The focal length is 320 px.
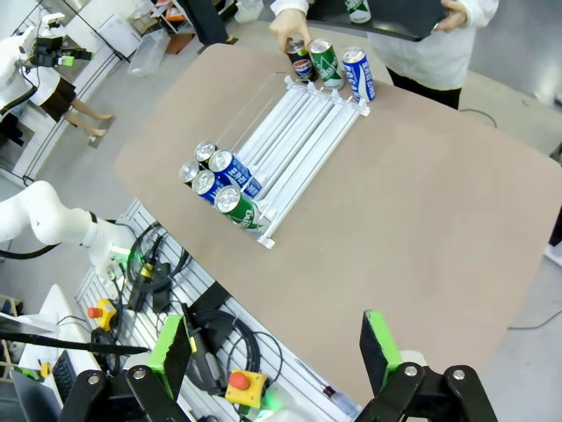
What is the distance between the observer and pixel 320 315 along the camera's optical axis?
561mm

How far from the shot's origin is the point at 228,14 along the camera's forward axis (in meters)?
2.81

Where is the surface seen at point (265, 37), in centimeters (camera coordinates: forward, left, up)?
(243.5, 14.2, 155.1)

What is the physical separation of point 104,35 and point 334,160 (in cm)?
379.5

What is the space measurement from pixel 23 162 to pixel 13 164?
160 millimetres

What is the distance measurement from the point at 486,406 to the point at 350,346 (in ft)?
1.58

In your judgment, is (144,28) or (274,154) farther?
(144,28)

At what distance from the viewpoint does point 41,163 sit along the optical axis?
3.62 m

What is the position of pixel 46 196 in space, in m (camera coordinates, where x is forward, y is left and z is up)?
(0.725, 0.661, 0.062)

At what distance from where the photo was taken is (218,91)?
2.997 feet

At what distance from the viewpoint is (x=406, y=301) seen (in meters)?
0.51

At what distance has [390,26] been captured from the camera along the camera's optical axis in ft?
1.97

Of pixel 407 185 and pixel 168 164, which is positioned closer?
pixel 407 185

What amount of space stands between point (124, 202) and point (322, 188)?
2221 mm

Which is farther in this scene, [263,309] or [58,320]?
[58,320]

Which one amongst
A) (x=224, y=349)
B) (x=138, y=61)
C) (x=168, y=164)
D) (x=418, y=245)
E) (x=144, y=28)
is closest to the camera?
(x=418, y=245)

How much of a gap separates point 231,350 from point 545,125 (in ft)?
6.19

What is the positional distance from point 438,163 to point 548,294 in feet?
3.66

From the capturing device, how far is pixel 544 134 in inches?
50.14

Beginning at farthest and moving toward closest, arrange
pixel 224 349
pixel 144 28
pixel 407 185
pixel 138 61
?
pixel 144 28 → pixel 138 61 → pixel 224 349 → pixel 407 185

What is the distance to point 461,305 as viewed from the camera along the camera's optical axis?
1.541ft

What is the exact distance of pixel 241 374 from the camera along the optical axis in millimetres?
637

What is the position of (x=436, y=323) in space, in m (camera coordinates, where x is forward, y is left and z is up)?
(0.476, -0.262, -0.178)
